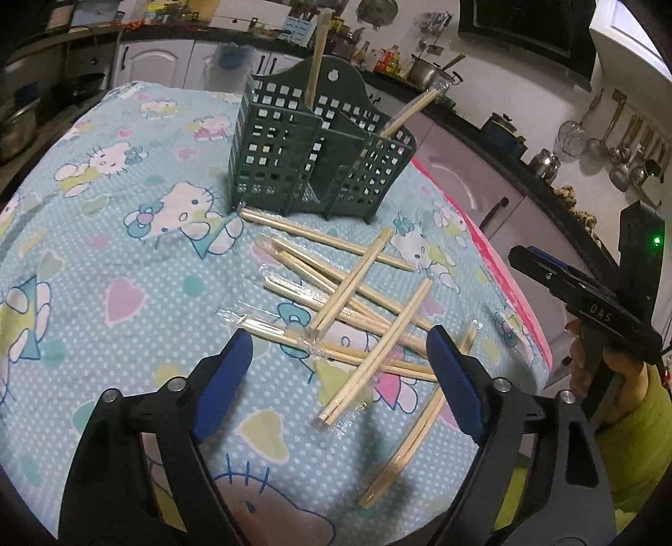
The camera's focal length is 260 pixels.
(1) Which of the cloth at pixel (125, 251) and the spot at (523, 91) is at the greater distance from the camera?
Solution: the spot at (523, 91)
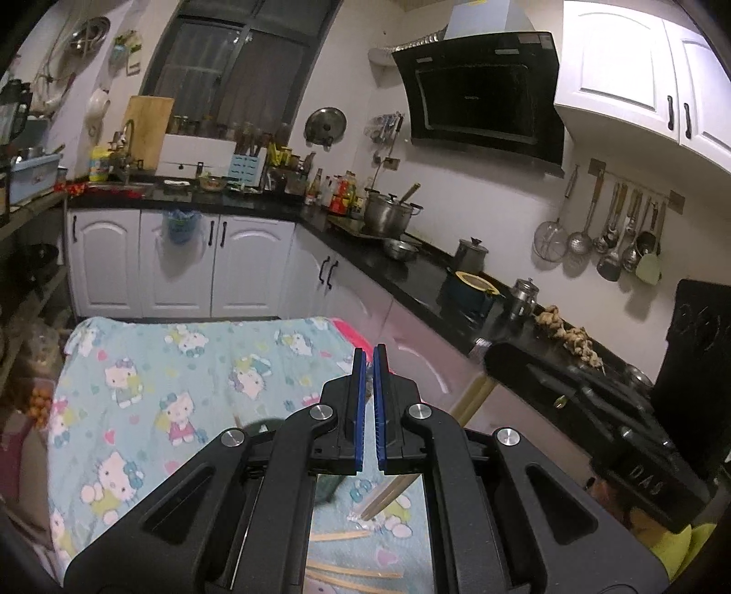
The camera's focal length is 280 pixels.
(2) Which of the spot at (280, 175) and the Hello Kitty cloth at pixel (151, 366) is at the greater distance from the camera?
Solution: the spot at (280, 175)
